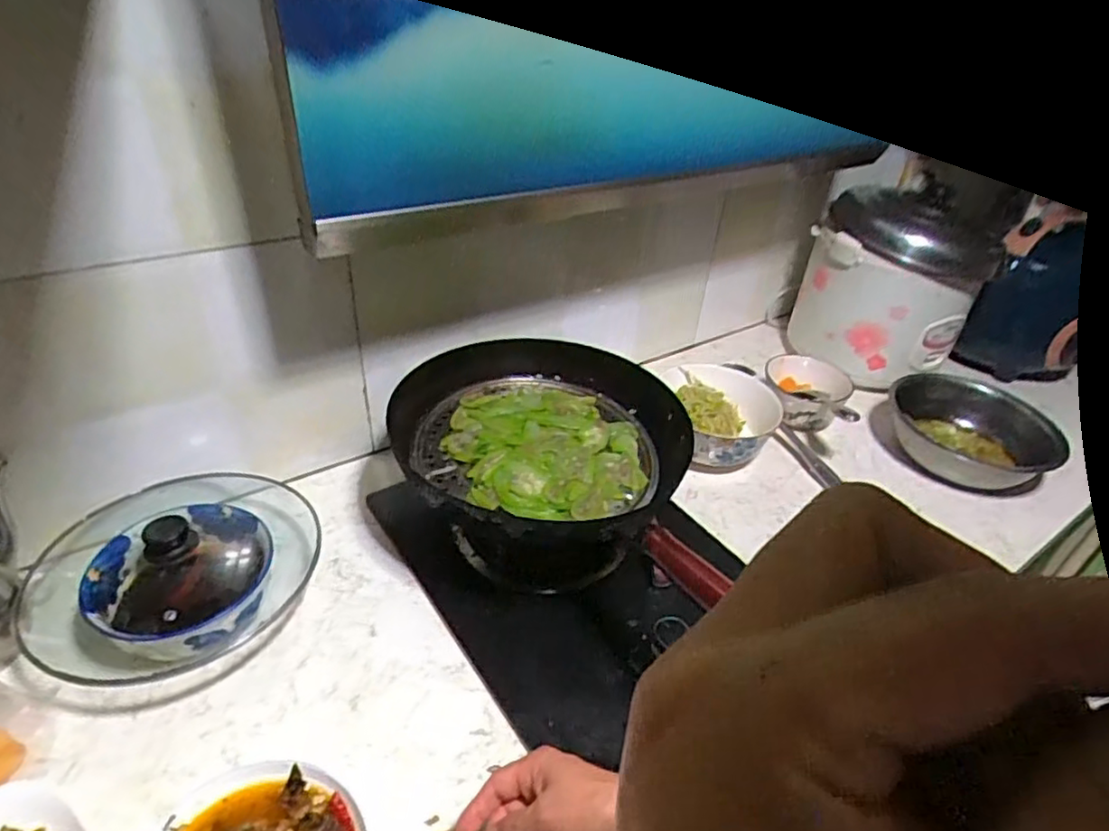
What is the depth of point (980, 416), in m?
0.888
